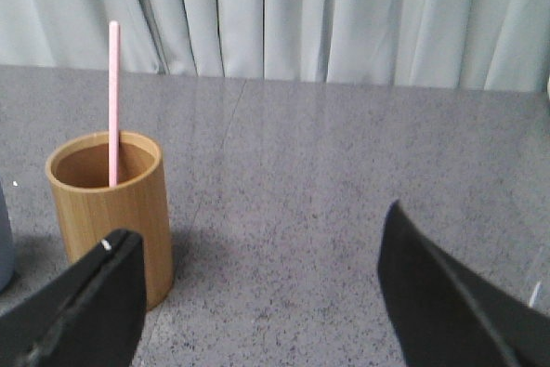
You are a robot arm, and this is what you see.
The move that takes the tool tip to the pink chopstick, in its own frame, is 11.3cm left, 2.1cm up and 27.4cm forward.
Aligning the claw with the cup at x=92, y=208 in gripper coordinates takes 11.0cm left and 8.5cm down.
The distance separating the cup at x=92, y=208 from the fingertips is 22.2cm.
